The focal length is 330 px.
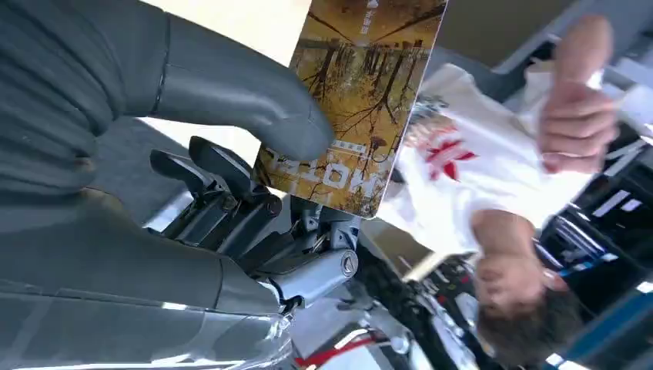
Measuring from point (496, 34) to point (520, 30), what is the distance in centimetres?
2.0

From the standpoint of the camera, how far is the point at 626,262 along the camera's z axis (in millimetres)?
4398

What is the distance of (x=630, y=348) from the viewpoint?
3.28 metres

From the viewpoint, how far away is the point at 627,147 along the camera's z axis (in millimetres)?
2311

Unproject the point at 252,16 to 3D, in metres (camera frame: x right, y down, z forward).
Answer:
(-0.088, -0.204, 0.395)

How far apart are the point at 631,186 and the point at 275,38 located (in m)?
6.15

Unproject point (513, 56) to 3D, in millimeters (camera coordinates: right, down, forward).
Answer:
(157, -110, 279)

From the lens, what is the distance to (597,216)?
15.658 feet

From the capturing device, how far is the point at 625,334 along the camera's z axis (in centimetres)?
341.2

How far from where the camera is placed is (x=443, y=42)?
32.8 cm

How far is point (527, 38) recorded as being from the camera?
27.9 cm

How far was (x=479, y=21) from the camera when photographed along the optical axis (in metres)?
0.32
